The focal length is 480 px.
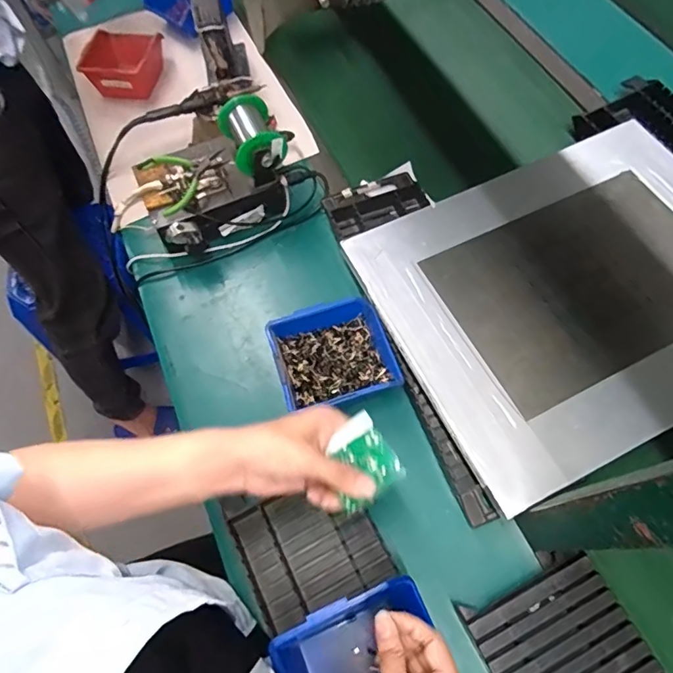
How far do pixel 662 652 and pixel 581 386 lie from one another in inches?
10.58

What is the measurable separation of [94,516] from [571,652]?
1.391ft

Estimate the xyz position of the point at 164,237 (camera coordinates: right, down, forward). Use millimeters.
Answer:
(-228, -131, 639)

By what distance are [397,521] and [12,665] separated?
0.407m

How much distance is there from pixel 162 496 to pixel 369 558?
0.833 ft

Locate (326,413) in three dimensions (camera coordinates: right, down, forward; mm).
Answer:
(-7, 59, 373)

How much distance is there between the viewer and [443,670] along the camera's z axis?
33.7 cm

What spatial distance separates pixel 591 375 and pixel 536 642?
0.891 ft

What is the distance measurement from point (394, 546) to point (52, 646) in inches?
15.27

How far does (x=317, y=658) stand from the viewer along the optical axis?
44.2cm

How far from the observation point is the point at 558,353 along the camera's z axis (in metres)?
0.550

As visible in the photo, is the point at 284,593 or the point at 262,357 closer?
the point at 284,593

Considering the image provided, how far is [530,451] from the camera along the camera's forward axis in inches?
19.33

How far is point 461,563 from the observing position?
50.2cm

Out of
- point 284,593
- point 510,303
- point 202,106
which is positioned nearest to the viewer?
point 284,593

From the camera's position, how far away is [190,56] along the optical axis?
0.889 metres

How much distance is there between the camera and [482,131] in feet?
2.697

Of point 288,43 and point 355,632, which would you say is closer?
point 355,632

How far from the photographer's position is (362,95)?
2.818 ft

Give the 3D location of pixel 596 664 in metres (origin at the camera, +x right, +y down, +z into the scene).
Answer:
(0.231, 0.292, 0.430)

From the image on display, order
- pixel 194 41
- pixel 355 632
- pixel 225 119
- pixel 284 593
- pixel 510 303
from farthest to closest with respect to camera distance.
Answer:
pixel 194 41
pixel 225 119
pixel 510 303
pixel 284 593
pixel 355 632

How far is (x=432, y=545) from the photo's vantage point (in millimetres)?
516
